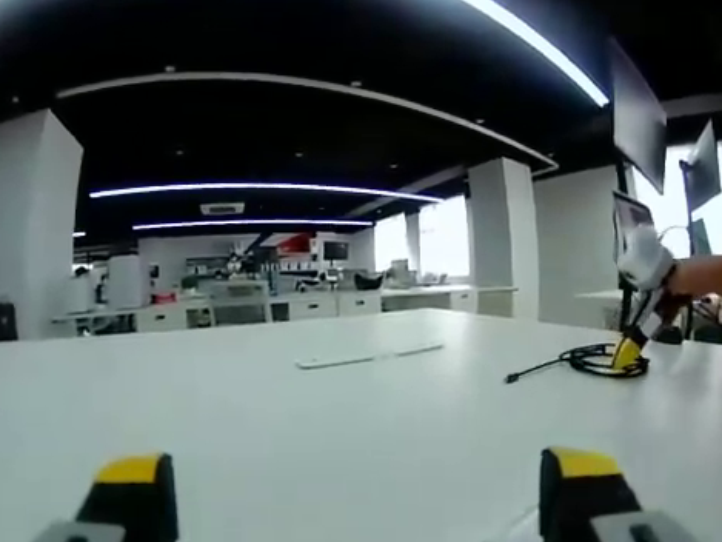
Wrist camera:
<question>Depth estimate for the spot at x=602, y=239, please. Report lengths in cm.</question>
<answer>423.6</answer>
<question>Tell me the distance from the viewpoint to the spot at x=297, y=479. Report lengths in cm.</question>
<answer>20.0</answer>
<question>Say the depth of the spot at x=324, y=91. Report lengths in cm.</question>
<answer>297.0</answer>
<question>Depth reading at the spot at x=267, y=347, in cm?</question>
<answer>70.1</answer>
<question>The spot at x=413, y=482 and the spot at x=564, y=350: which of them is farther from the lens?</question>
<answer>spot at x=564, y=350</answer>
